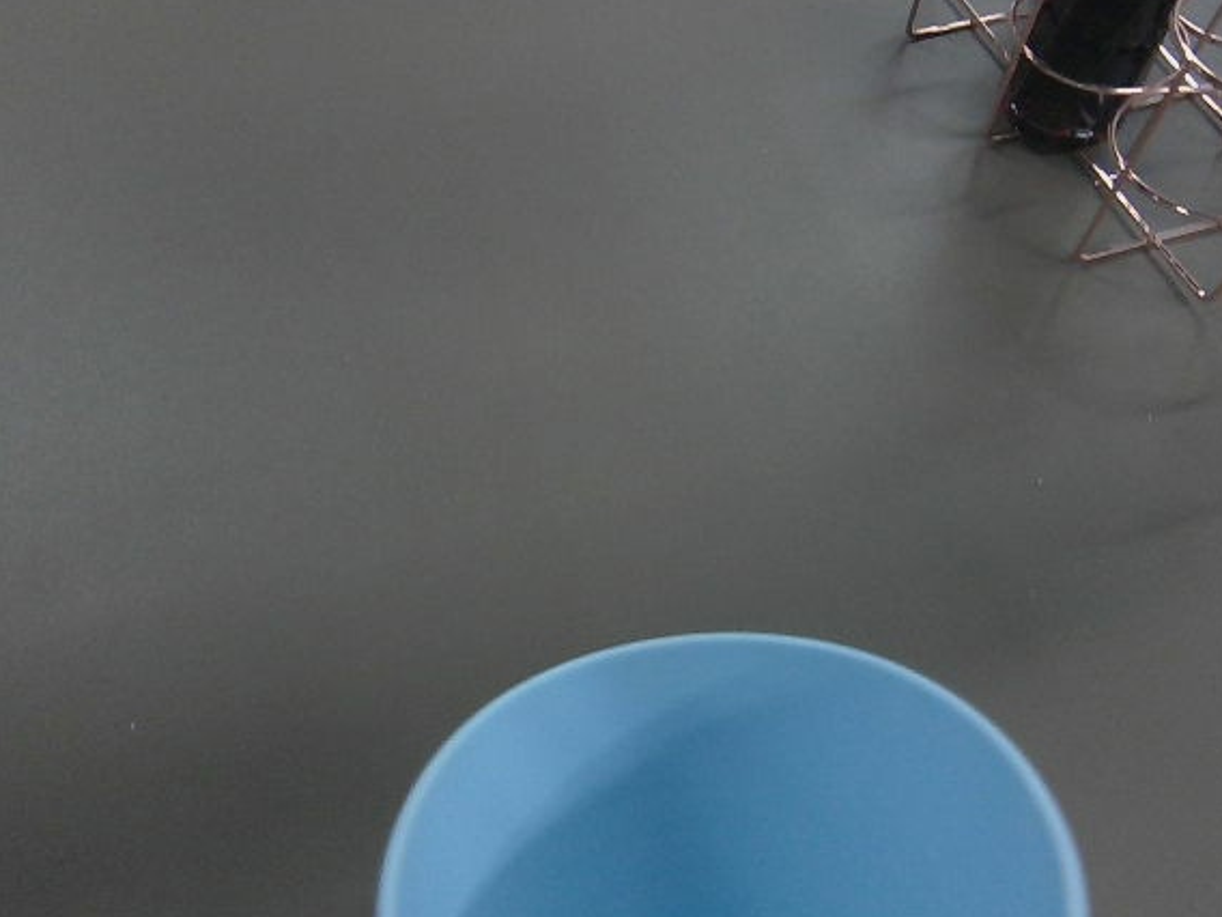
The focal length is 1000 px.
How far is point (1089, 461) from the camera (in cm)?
41.6
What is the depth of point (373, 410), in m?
0.412
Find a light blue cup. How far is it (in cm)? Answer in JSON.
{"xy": [534, 831], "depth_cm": 17.1}
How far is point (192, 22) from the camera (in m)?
0.526
